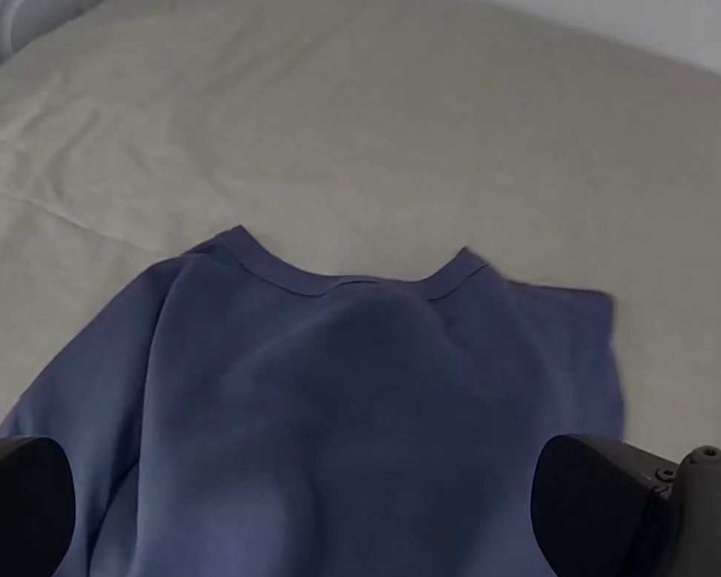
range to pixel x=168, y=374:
0.187 m
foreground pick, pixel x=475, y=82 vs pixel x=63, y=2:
pixel x=475, y=82
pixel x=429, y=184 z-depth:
0.312 m
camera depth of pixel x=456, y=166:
0.327 m
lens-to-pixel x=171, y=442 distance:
0.160 m
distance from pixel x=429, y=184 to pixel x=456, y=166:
0.036 m
